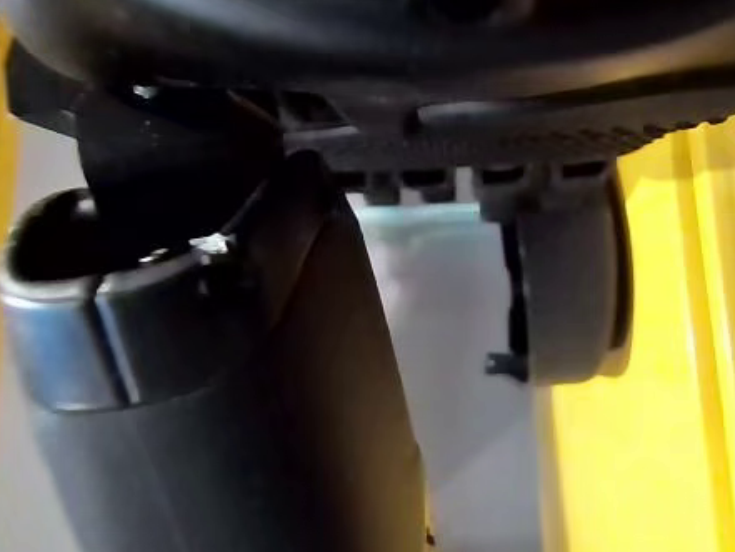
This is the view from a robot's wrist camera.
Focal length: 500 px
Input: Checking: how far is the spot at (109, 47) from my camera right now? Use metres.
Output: 0.065 metres.
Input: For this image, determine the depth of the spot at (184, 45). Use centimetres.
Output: 6.2 centimetres.
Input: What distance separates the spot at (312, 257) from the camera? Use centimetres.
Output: 7.0 centimetres.
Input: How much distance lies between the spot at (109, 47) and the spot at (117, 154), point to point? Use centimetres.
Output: 1.3 centimetres.
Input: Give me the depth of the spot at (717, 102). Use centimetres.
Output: 6.6 centimetres.
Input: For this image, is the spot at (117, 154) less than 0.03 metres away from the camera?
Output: No.
